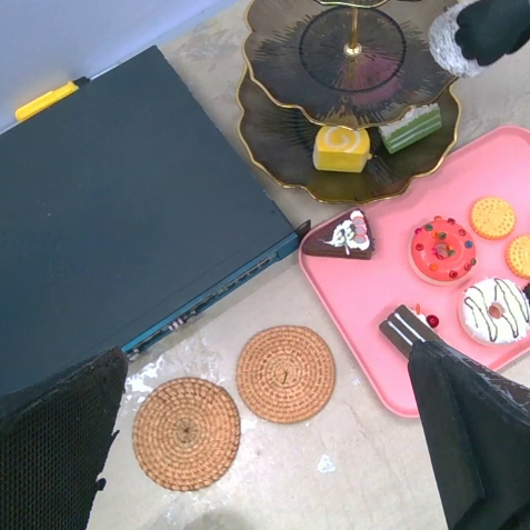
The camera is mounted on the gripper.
Prompt: If the photo were rotated 180 degrees, would the yellow cake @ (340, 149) be to the left or right of the donut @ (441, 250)?
Response: Right

Prompt: Trimming the picture from its right side, which would disappear sooner: the yellow cake or the donut?
Response: The donut

Prompt: Printing this photo line by line beginning at the top, would the yellow cake start printing later than the donut?
Response: No

